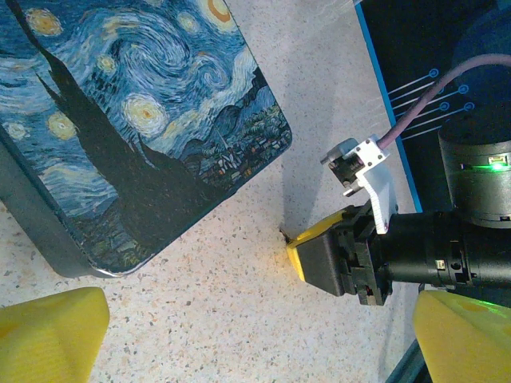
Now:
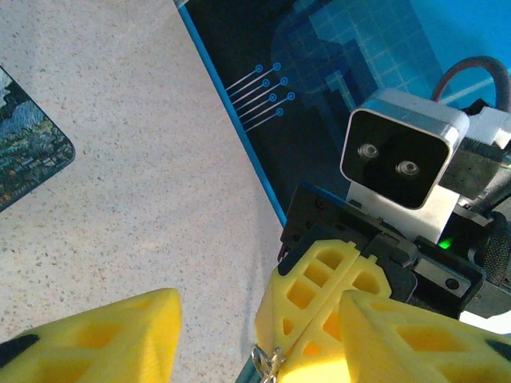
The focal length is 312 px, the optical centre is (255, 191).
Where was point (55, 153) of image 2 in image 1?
[279, 137]
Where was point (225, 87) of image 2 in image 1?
[388, 90]
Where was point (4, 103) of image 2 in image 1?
[251, 86]
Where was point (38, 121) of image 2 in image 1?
[271, 105]
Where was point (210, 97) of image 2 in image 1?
[375, 99]
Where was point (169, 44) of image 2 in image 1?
[345, 42]
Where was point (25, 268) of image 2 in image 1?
[225, 236]
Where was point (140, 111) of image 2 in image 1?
[318, 106]
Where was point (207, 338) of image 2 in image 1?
[350, 348]
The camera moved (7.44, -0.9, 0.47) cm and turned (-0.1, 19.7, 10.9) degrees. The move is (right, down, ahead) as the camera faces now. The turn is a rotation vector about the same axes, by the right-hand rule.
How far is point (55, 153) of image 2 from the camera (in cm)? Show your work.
Match in image 1: (279, 137)
Lens distortion: small
Corrected for the turn = (279, 137) rotated by (0.1, -19.7, -10.9) degrees = (159, 141)
Parallax in x = 159 − 55 = 104 px
Pixels from centre = 159 − 255 = -96 px
Depth = (focal length × move right − pixels from centre × move ahead) ÷ parallax = (312 × 7.44 − (-96) × 0.47) ÷ 104 = (2321.28 − (-45.12)) ÷ 104 = 2366.4 ÷ 104 = 22.8 cm
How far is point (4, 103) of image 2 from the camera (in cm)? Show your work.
Match in image 1: (251, 86)
Lens distortion: small
Corrected for the turn = (251, 86) rotated by (0.1, -19.7, -10.9) degrees = (117, 91)
Parallax in x = 117 − 4 = 113 px
Pixels from centre = 117 − 255 = -138 px
Depth = (focal length × move right − pixels from centre × move ahead) ÷ parallax = (312 × 7.44 − (-138) × 0.47) ÷ 113 = (2321.28 − (-64.86)) ÷ 113 = 2386.14 ÷ 113 = 21.1 cm
